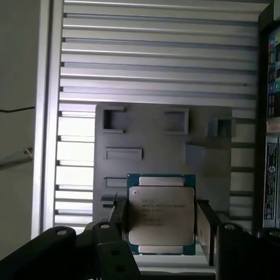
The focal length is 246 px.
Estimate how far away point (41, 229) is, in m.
0.392
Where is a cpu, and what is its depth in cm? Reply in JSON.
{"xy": [162, 215], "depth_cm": 15.7}
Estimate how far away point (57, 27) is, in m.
0.391
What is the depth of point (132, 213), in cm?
15.8
